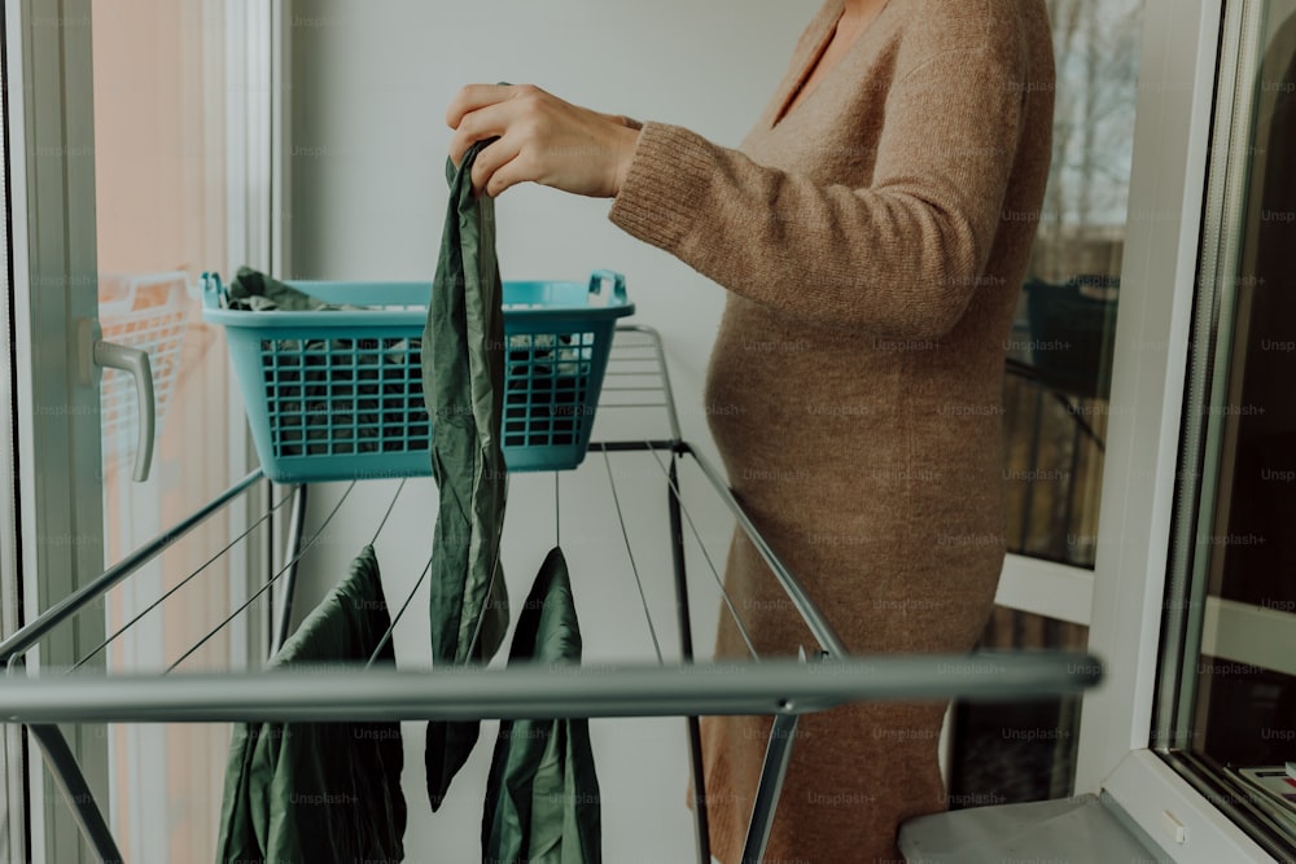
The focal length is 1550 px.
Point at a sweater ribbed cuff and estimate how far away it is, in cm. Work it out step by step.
Position in the image: (664, 185)
Opposite edges: (644, 241), (683, 128)
Size in the image = √((683 − 644)² + (241 − 128)²) = 120 px
Physical size ≈ 11.7 cm
Depth = focal length × physical size / size in the image = 1550 × 11.7 / 120 = 151.1 cm
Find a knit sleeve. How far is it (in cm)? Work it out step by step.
Position in the image: (846, 228)
Opposite edges: (629, 232), (1045, 131)
Size in the image = √((1045 − 629)² + (232 − 131)²) = 428 px
Physical size ≈ 43.6 cm
Depth = focal length × physical size / size in the image = 1550 × 43.6 / 428 = 157.9 cm
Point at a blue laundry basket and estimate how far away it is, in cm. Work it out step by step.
Position in the image: (377, 376)
Opposite edges: (241, 387), (607, 360)
Size in the image = √((607 − 241)² + (387 − 360)²) = 367 px
Physical size ≈ 43.8 cm
Depth = focal length × physical size / size in the image = 1550 × 43.8 / 367 = 185.0 cm
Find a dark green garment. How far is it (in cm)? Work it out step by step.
Position in the image: (464, 459)
Opposite edges: (438, 806), (469, 148)
Size in the image = √((469 − 438)² + (806 − 148)²) = 659 px
Physical size ≈ 63.6 cm
Depth = focal length × physical size / size in the image = 1550 × 63.6 / 659 = 149.6 cm
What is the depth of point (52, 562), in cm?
170.6
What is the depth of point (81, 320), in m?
1.755
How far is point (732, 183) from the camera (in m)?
1.537
